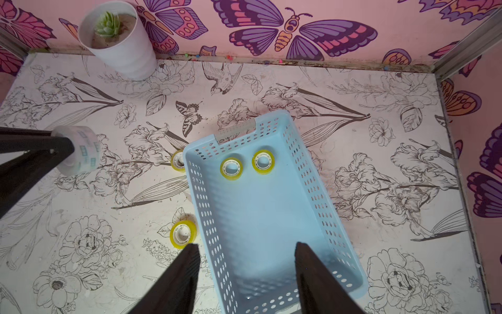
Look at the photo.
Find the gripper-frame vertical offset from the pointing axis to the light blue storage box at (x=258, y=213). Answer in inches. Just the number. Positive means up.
-6.8
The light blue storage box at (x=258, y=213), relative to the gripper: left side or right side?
right
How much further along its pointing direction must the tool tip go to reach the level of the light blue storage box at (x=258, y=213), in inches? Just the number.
8.3
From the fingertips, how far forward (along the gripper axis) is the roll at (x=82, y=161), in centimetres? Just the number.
9.9
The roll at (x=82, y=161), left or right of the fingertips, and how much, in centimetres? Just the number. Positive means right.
-17.5
